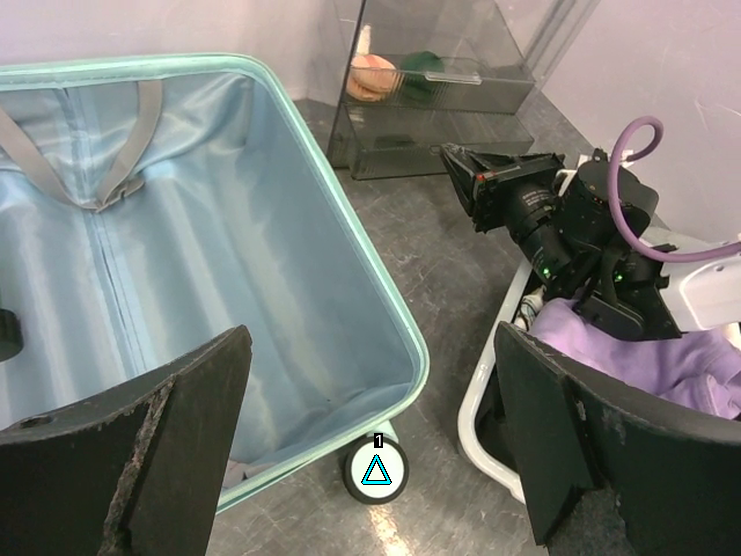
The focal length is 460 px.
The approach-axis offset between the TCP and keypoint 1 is 4cm.
